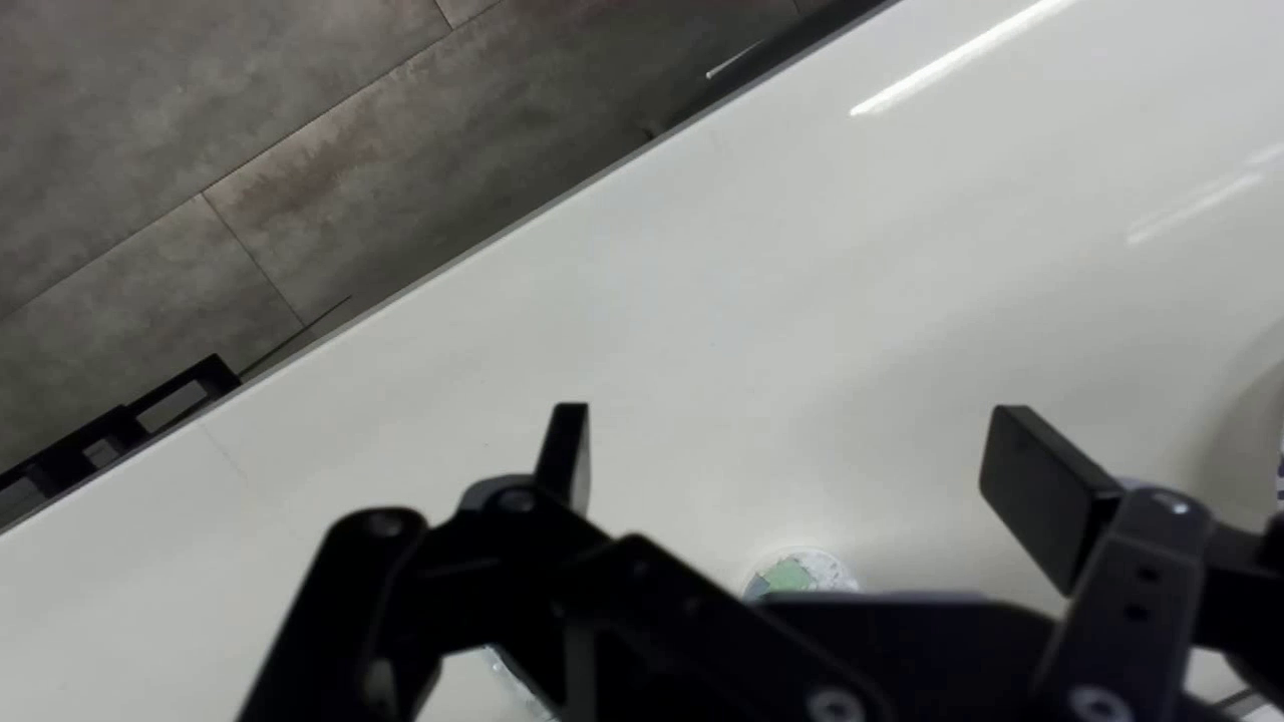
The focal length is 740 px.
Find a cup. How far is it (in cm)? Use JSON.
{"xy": [799, 572], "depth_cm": 37.9}
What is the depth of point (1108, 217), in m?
0.330
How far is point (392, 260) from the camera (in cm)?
113.7
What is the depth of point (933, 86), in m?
0.309
